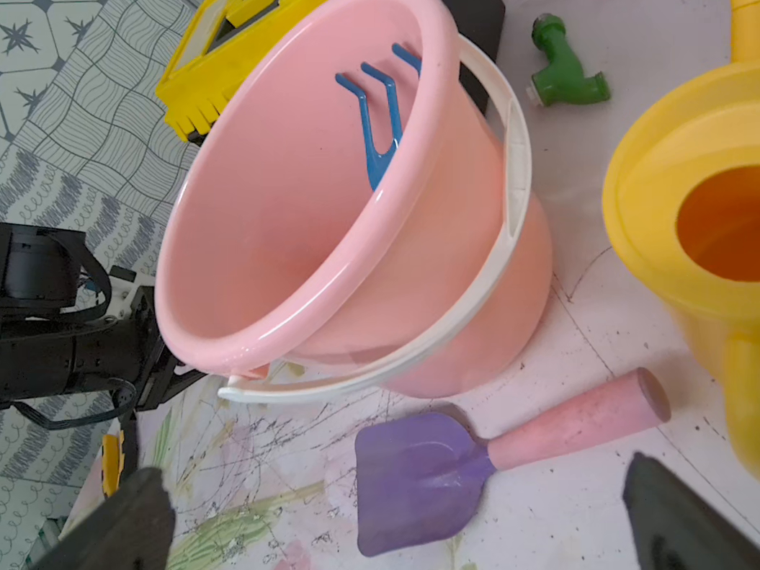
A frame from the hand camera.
In the image, the sideways direction toward the purple spade for the gripper is right.
The bucket at x=386, y=286 is offset from the purple spade at x=424, y=469, in the camera's directions, by 1 inch to the left, 5 inches up and 4 inches back.
